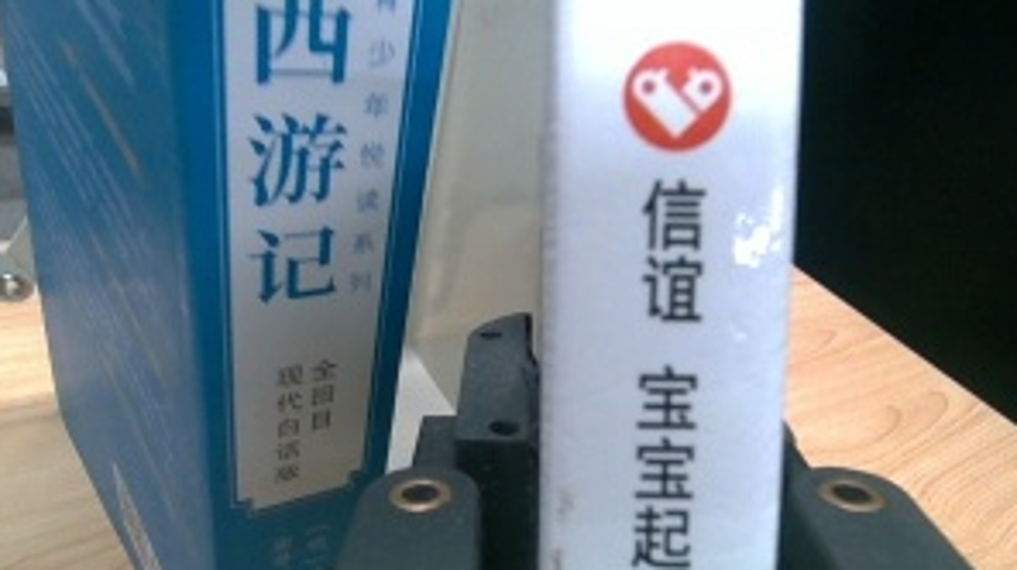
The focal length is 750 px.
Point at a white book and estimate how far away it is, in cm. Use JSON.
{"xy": [675, 1], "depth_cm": 5.6}
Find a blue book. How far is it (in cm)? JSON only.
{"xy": [225, 49], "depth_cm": 7.2}
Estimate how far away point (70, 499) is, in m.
0.241
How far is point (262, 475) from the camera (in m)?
0.107
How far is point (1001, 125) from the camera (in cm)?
69.8
